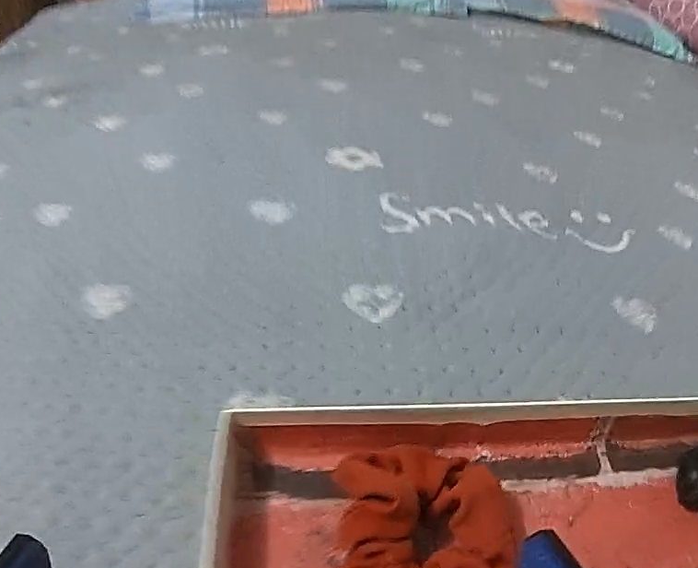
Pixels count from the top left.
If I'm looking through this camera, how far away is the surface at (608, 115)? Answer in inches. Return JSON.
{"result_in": 29.1}

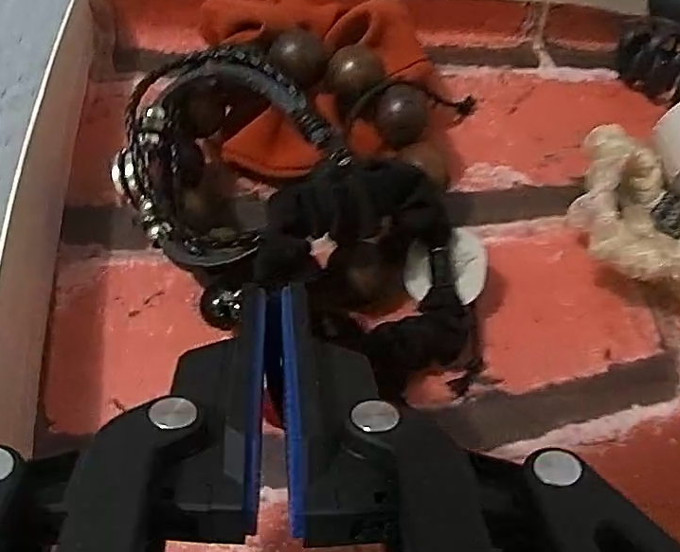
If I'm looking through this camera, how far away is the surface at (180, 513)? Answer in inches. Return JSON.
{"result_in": 2.8}

